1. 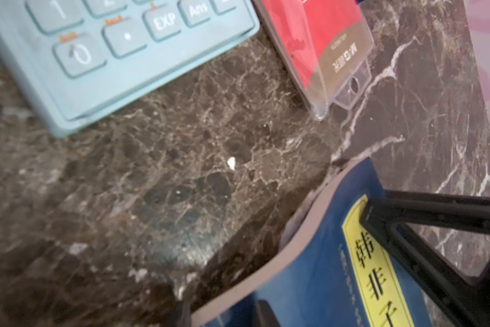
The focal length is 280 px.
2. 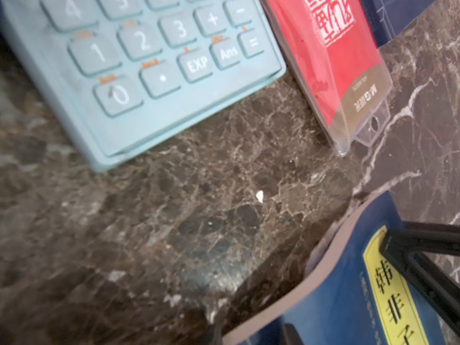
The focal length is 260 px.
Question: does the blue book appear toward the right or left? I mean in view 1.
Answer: Right

